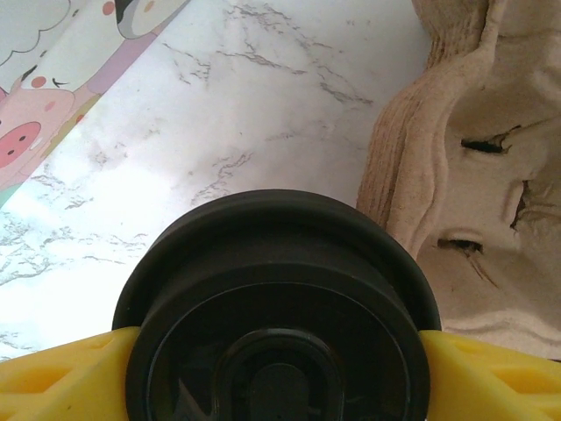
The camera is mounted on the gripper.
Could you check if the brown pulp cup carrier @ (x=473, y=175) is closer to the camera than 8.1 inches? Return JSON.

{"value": true}

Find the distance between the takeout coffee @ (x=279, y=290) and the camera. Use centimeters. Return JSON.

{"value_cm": 7.4}

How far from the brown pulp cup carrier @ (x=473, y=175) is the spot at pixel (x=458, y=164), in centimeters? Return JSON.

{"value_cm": 0.9}

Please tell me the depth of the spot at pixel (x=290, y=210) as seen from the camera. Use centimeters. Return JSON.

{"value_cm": 8.3}

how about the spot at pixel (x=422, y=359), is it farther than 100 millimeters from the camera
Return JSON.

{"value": false}

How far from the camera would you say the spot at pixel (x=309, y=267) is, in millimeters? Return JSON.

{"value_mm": 70}

